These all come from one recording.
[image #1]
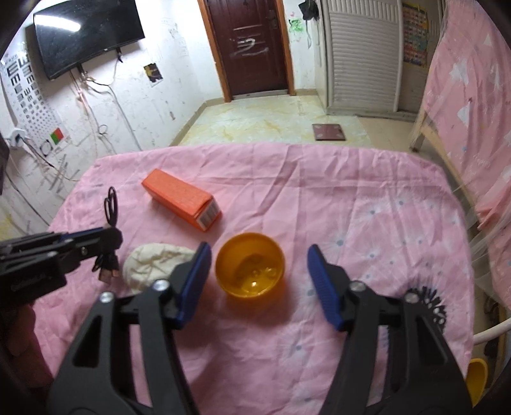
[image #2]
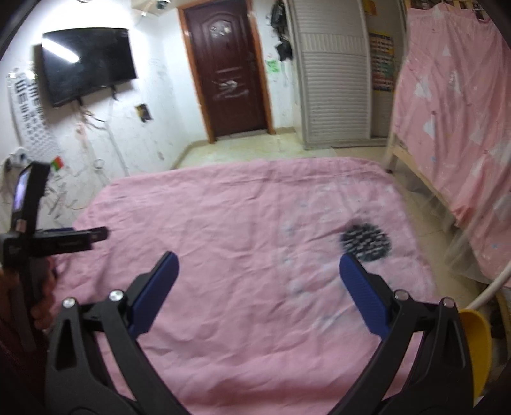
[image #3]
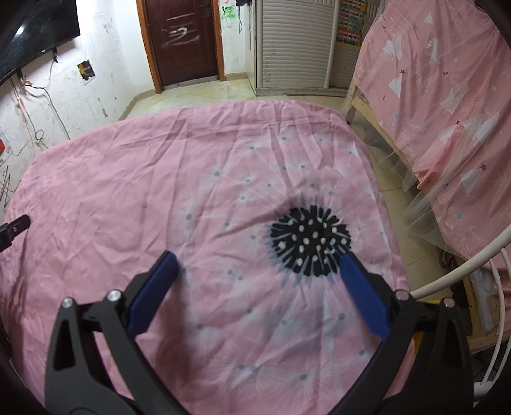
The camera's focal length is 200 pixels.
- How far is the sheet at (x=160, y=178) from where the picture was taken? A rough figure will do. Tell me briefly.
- Roughly 146 millimetres.
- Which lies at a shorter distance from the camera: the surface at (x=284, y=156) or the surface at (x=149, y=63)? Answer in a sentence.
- The surface at (x=284, y=156) is nearer.
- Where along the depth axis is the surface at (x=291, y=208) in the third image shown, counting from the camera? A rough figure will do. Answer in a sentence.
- The surface at (x=291, y=208) in the third image shown sits about 130 millimetres away.
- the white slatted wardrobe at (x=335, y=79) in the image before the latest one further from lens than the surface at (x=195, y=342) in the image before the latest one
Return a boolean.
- true
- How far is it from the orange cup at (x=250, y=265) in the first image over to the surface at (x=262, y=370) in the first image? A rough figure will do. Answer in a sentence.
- That's roughly 71 millimetres.
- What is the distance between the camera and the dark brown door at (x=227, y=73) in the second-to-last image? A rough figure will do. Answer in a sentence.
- It's roughly 2111 millimetres from the lens.
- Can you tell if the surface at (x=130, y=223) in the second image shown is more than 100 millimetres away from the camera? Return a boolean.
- true
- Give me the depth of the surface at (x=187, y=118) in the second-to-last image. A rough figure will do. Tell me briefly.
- Roughly 2377 millimetres.
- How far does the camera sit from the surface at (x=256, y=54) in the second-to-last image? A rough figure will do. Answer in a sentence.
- I'd estimate 1880 millimetres.
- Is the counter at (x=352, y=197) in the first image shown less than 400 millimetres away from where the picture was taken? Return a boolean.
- true
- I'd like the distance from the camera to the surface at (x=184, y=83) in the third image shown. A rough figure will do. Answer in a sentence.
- The depth is 2037 millimetres.
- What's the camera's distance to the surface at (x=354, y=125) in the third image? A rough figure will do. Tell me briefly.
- 1493 millimetres, roughly.
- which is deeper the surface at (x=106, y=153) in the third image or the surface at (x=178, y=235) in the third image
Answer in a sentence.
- It would be the surface at (x=106, y=153) in the third image.
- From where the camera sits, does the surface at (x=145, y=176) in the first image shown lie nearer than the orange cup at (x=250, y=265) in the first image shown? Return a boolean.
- false
